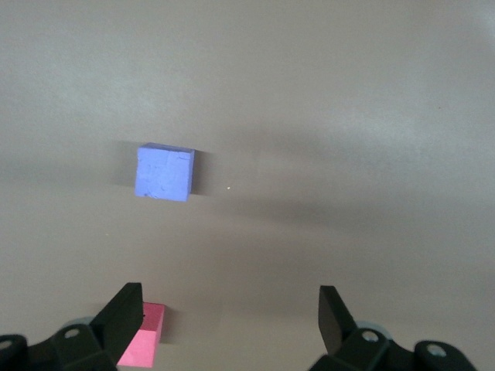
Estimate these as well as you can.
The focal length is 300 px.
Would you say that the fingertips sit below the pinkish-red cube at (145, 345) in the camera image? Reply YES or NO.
NO
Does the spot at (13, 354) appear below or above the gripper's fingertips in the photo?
below
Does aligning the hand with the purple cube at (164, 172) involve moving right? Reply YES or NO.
NO
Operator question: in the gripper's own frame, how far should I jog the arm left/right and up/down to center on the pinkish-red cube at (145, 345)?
left 13.1 cm, down 16.8 cm
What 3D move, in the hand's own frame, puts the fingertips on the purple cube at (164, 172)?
left 9.0 cm, up 6.4 cm, forward 19.2 cm
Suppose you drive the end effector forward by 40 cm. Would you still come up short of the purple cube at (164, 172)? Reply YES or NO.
NO
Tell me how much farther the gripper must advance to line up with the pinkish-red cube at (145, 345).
22.1 cm
